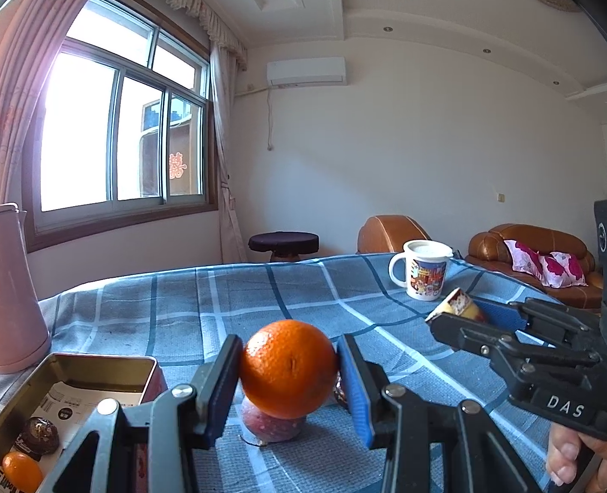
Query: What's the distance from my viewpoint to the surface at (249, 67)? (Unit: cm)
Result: 236.7 cm
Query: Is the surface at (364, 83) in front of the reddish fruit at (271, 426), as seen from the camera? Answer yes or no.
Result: no
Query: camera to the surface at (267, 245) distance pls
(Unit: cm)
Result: 211.6 cm
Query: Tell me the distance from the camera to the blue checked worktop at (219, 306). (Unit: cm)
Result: 38.7 cm
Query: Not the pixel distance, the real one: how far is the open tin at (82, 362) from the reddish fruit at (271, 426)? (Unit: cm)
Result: 21.1 cm
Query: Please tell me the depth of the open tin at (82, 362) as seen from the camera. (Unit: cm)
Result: 17.9 cm
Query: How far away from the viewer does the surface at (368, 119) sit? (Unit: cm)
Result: 233.0 cm
